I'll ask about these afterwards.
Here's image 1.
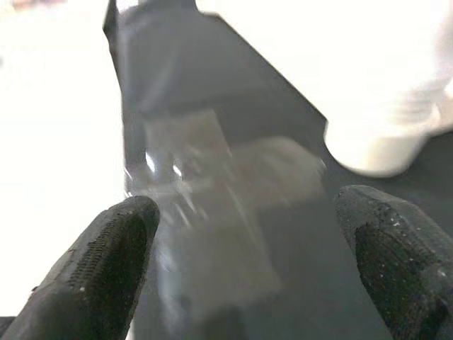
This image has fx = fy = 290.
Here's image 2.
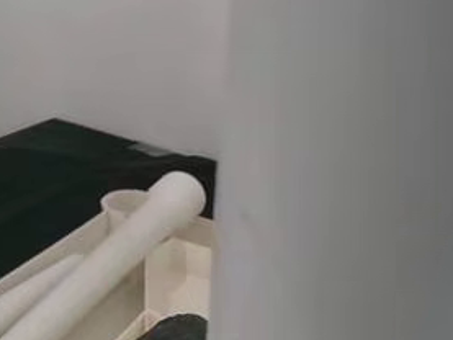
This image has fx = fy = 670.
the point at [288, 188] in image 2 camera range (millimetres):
55
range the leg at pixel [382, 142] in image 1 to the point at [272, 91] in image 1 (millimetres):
123
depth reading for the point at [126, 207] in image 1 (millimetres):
86
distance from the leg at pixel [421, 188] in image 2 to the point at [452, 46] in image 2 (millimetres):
10
